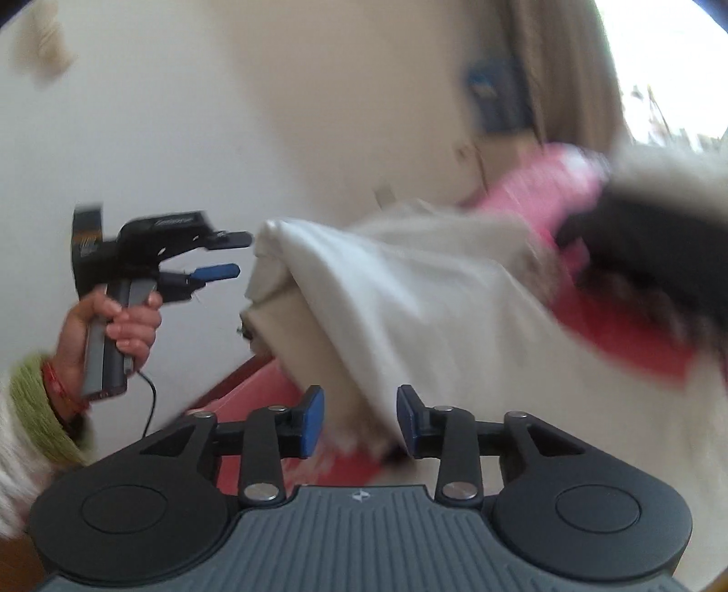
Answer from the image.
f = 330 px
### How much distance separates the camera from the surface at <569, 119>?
1.21 m

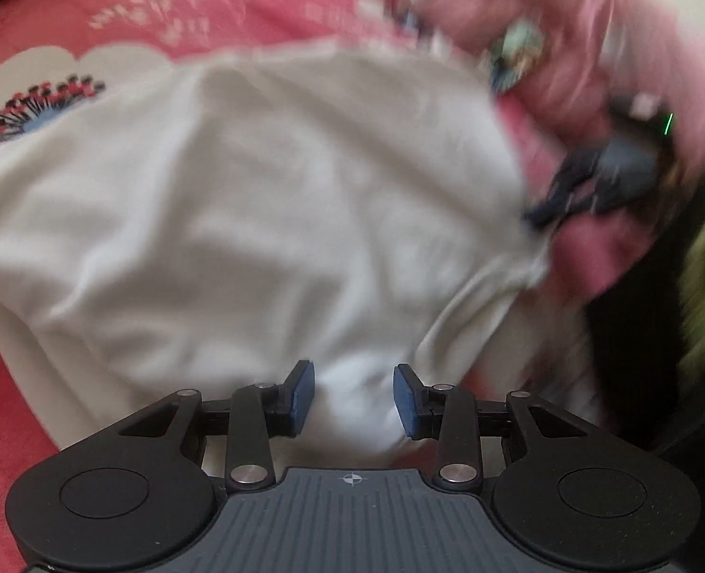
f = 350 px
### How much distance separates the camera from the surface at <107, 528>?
0.04 m

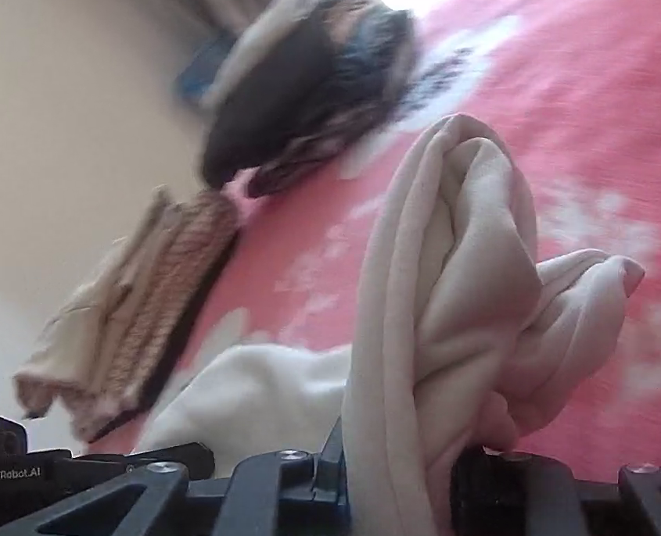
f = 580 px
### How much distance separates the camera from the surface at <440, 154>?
0.12 m

